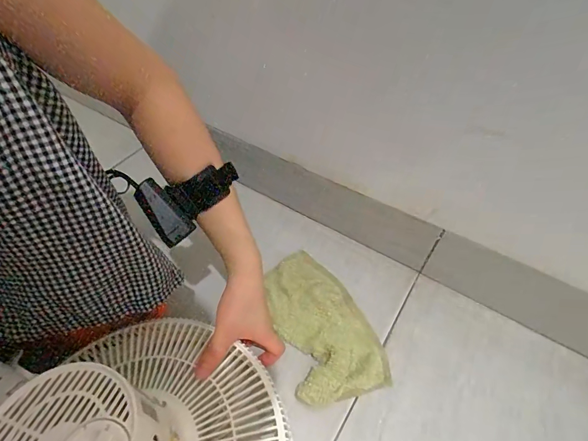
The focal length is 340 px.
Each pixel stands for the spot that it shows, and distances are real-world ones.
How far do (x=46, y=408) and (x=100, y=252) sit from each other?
127 millimetres

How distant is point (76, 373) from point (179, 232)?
0.488 feet

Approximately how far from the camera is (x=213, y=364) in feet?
1.22

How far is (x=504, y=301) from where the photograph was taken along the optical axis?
0.47m

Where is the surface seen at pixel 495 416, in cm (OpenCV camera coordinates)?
(24.1, 23.4, 40.2)

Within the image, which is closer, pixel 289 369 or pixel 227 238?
pixel 227 238

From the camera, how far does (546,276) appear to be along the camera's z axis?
411mm

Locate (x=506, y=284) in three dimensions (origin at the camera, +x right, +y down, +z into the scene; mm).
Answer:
(286, 86, 452)

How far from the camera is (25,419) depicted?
8.69 inches

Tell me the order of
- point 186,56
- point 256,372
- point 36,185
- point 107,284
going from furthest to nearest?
1. point 186,56
2. point 256,372
3. point 107,284
4. point 36,185

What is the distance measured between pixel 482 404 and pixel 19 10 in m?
0.61

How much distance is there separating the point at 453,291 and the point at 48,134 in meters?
0.52

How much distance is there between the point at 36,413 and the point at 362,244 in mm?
454

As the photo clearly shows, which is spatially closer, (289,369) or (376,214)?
(289,369)

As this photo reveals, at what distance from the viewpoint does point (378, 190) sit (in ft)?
1.48

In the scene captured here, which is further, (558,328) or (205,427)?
(558,328)

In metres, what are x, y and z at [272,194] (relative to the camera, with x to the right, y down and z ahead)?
(-0.040, -0.048, 0.617)

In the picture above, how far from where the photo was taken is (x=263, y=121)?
48.2cm

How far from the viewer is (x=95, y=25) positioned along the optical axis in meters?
0.27

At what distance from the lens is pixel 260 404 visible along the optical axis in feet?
1.14

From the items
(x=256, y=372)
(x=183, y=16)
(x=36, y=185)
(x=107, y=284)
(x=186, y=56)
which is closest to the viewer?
(x=36, y=185)

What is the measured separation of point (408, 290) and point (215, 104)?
0.41m

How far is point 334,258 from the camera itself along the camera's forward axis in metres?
0.56
